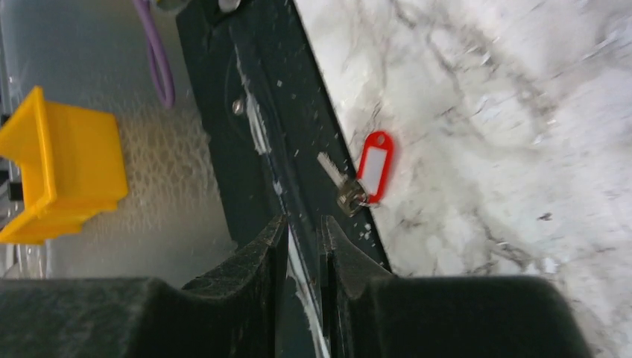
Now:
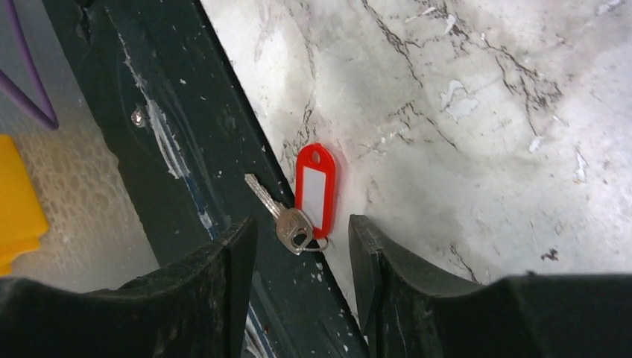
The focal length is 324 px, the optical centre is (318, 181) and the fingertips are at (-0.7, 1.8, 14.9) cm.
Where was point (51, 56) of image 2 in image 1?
[172, 58]
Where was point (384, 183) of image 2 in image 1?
[428, 162]
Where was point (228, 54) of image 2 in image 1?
[320, 66]
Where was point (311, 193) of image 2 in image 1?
[371, 167]
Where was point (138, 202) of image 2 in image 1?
[221, 172]
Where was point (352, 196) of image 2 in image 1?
[402, 171]
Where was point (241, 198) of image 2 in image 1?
[311, 171]
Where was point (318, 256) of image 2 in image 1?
[369, 217]
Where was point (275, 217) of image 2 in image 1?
[337, 186]
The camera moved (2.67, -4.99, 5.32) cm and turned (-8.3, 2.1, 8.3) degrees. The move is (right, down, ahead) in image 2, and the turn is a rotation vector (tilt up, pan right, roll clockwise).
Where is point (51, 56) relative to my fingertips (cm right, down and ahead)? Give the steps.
Same point in image 1: (172, 58)
Lens distortion: small
With the camera's turn undone = (172, 58) rotated by (8.3, -2.1, -8.3) degrees = (126, 24)
Shift in x = 126 - 51 = 75 px
Pixels from centre = 126 - 318 = -192 px
Depth = (focal length * move right - pixels from centre * move ahead) / shift = (324 * 2.67 - (-192) * 5.32) / 75 = (865.08 - (-1021.44)) / 75 = 1886.52 / 75 = 25.2 cm
Right of the camera: about -21.1 cm
Down from the camera: about -9.8 cm
Offset = (right, down, depth) - fingertips = (-21.1, -9.8, 25.2) - (-0.7, 1.8, 14.9) = (-20.4, -11.6, 10.3) cm
Between the fingers? no
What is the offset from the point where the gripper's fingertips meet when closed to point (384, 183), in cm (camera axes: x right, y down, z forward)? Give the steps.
Same point in image 1: (428, 162)
Lens distortion: small
With the camera's turn undone = (428, 162) rotated by (8.3, -2.1, -8.3) degrees = (410, 100)
Shift in y = 100 - 183 = -83 px
Pixels from centre = 100 - 181 = -81 px
Depth = (focal length * move down - pixels from centre * move ahead) / shift = (324 * (-4.99) - (-81) * 5.32) / (-83) = (-1616.76 - (-430.92)) / (-83) = -1185.84 / (-83) = 14.3 cm
Right of the camera = (x - centre x) * depth / focal length = (384 - 318) * 14.3 / 324 = 2.9 cm
Down from the camera = (y - centre y) * depth / focal length = (183 - 181) * 14.3 / 324 = 0.1 cm
Offset = (right, down, depth) - fingertips = (2.9, 0.1, 14.3) - (-0.7, 1.8, 14.9) = (3.6, -1.7, -0.6) cm
Between the fingers? maybe
